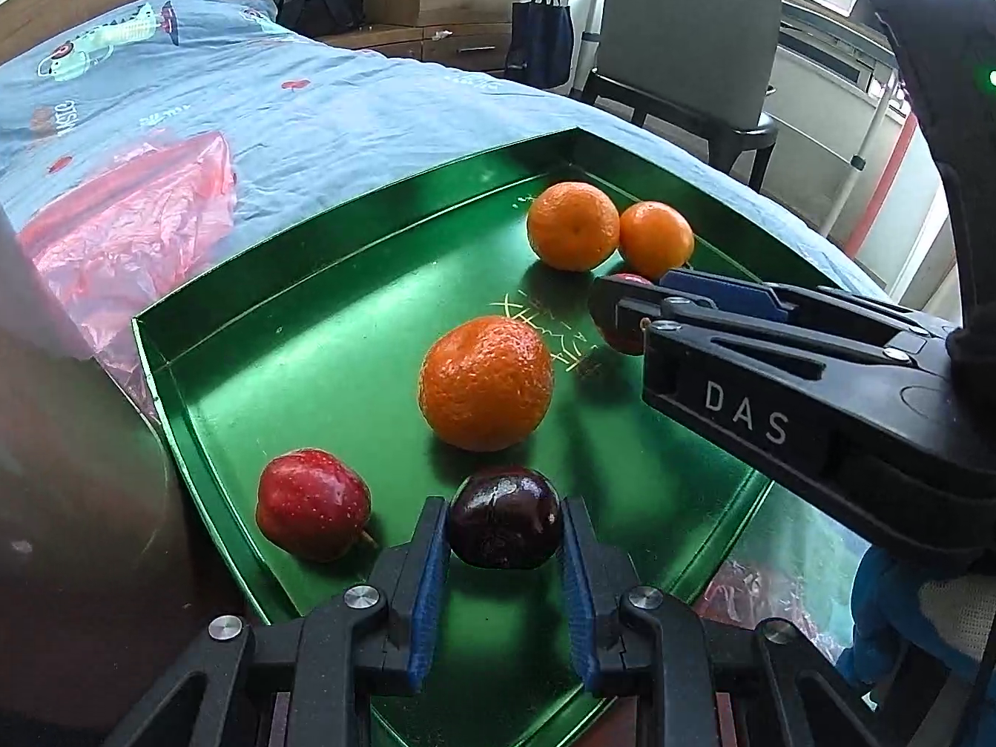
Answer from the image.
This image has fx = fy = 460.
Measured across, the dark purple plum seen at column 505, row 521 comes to 2.8 cm.
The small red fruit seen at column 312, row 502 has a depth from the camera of 11.8 cm.
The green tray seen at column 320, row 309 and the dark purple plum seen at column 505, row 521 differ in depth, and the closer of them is the dark purple plum.
